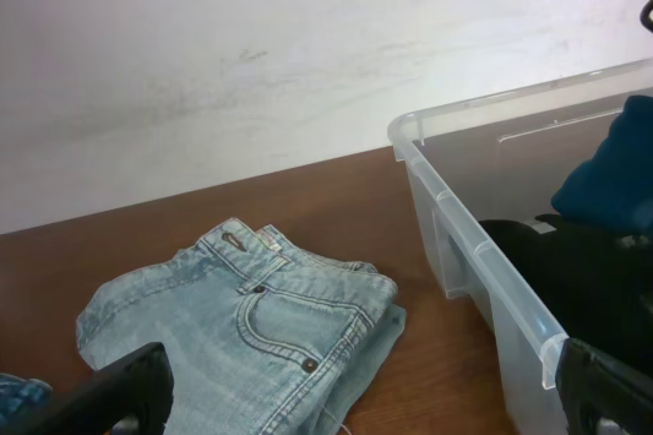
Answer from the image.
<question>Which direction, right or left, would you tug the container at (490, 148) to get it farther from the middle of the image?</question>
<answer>Right</answer>
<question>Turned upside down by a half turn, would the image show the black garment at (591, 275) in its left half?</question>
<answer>Yes</answer>
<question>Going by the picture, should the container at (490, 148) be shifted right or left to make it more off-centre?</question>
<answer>Right</answer>
